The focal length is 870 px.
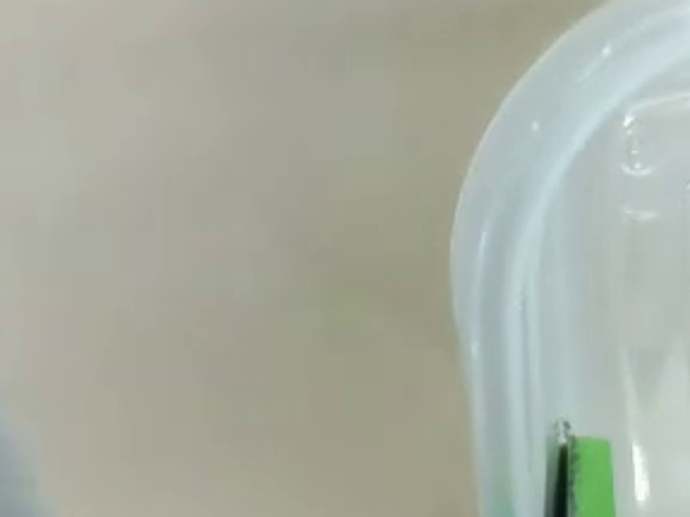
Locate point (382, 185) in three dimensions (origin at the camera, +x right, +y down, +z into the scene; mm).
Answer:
(12, -24, 282)

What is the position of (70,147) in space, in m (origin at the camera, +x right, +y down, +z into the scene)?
(-0.098, -0.039, 0.298)

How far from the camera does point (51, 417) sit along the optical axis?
33.0 cm

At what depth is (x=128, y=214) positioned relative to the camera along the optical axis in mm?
301

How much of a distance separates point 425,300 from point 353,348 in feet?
0.101

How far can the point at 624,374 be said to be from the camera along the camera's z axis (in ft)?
0.843

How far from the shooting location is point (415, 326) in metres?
0.292

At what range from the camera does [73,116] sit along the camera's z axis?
0.295 metres

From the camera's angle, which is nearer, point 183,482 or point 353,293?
point 353,293

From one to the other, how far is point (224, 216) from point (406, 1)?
9.4cm

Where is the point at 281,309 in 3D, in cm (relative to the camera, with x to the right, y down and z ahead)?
(-2.2, 1.8, 30.0)

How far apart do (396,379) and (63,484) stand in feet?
0.489

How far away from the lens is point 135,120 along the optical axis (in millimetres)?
291

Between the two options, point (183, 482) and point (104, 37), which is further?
point (183, 482)

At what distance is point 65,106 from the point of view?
0.295 metres

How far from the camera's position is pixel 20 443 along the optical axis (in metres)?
0.337

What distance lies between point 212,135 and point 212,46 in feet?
0.097

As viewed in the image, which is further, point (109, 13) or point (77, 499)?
point (77, 499)

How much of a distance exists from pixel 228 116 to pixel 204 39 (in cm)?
2.7

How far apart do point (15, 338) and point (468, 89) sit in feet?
0.641

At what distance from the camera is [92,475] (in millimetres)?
334
